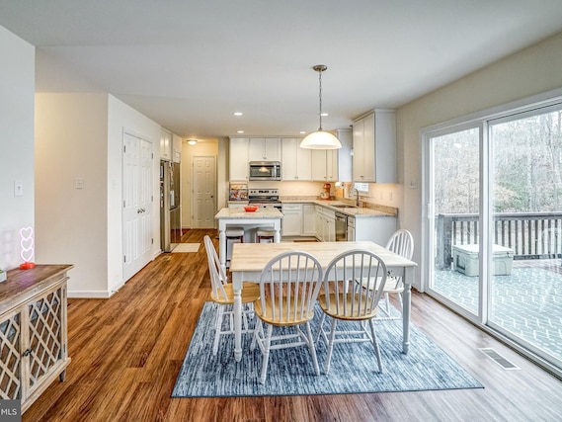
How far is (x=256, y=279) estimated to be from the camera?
2431mm

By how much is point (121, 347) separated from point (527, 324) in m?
3.29

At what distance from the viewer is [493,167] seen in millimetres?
3175

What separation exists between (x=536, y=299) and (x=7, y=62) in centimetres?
428

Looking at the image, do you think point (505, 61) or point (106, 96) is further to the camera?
point (106, 96)

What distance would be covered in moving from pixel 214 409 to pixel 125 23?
2.47 m

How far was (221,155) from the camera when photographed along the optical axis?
306 inches

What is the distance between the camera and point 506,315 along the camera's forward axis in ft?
10.0

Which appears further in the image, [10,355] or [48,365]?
[48,365]

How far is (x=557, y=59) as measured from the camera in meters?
2.44

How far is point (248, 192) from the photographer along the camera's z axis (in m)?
7.73

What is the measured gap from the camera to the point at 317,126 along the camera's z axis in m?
6.36

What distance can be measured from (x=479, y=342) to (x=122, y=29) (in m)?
3.65

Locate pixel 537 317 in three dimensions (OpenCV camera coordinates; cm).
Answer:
(202, 84, 278)

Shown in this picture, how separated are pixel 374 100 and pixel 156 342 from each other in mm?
3671

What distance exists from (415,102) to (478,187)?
156 centimetres

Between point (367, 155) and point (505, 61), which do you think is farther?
point (367, 155)

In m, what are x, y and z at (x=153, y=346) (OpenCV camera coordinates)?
(-1.05, 1.11, 2.77)

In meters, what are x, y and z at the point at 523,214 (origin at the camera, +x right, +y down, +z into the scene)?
(1.96, 0.03, 2.84)

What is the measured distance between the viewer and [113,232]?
13.4 feet

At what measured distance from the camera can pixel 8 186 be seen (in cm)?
223

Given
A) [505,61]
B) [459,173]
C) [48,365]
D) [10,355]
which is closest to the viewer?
[10,355]

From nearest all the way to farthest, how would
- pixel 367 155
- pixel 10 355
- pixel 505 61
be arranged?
pixel 10 355
pixel 505 61
pixel 367 155
